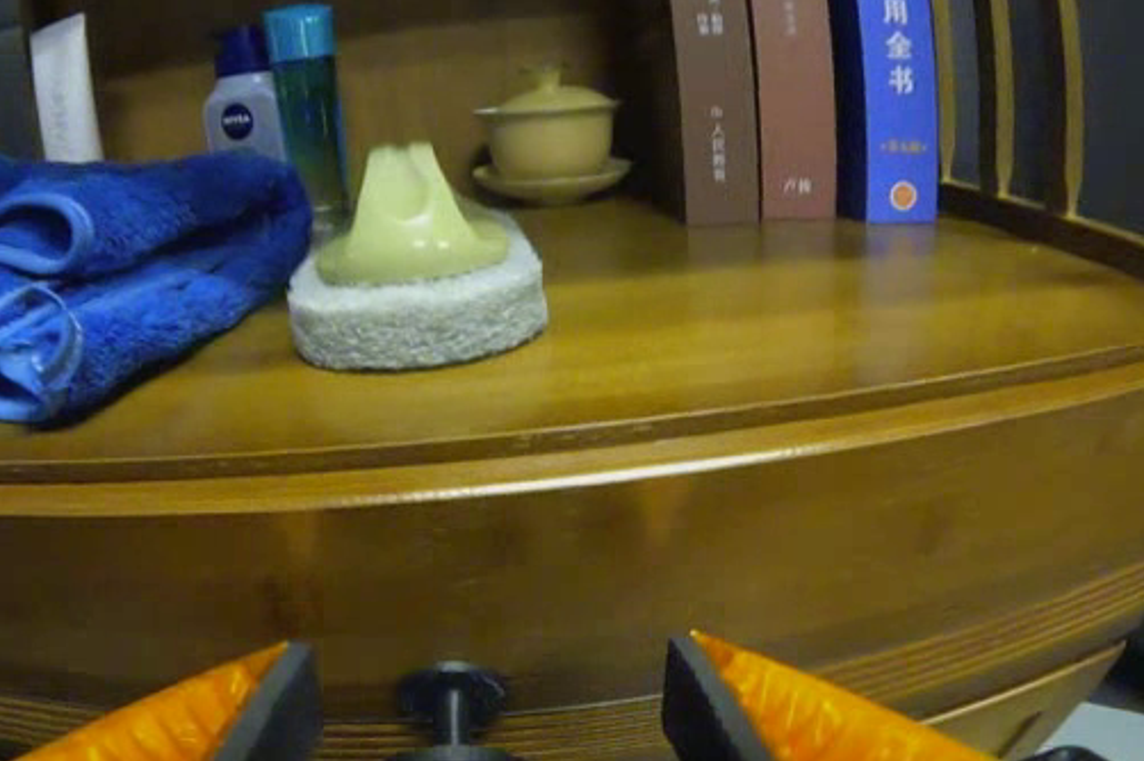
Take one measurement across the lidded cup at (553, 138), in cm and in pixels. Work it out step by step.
Actual span ~ 6.7 cm
Edge pixels: (484, 138), (611, 138)
Span in pixels = 611 - 484 = 127 px
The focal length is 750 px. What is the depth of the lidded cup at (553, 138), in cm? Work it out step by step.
Distance from the camera = focal length * actual span / span in pixels = 750 * 6.7 / 127 = 39.6 cm
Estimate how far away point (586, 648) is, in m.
0.14
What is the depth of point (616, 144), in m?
0.42
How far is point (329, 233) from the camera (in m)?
0.38
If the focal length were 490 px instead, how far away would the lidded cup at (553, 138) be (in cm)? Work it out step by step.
Distance from the camera = focal length * actual span / span in pixels = 490 * 6.7 / 127 = 25.9 cm
